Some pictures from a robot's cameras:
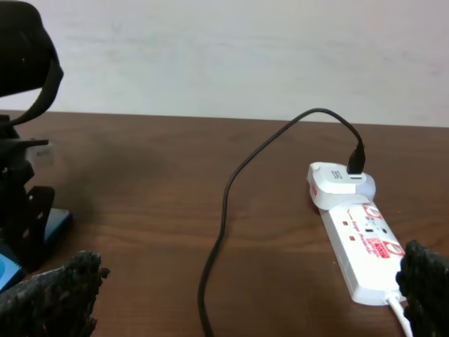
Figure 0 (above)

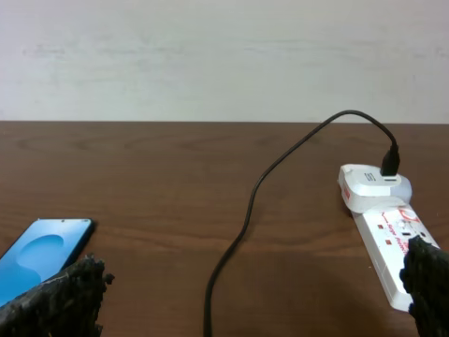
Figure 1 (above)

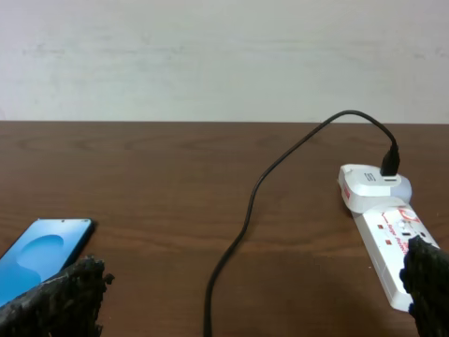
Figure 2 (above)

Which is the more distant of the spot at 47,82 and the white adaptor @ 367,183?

The spot at 47,82, by depth.

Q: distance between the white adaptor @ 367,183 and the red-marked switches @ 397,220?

About 50 mm, straight-line.

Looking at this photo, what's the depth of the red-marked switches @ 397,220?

About 312 mm.

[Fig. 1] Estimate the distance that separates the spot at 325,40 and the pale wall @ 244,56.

My estimate is 148 mm.

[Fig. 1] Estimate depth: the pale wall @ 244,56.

It's roughly 556 mm from the lens.

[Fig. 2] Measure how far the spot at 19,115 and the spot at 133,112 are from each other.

Roughly 250 mm in a straight line.

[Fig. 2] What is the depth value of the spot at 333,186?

Roughly 420 mm.

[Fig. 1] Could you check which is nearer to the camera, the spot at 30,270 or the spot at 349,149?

The nearer one is the spot at 30,270.

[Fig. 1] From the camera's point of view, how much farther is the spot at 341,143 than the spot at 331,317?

275 mm, approximately.

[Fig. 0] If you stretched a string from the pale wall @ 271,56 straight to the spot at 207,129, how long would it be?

It comes to 180 mm.

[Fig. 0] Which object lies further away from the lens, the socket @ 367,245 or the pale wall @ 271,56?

The farther one is the pale wall.

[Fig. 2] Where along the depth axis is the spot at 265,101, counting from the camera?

I'd estimate 596 mm.

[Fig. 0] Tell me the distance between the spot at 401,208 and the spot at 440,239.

Best guess: 59 mm.

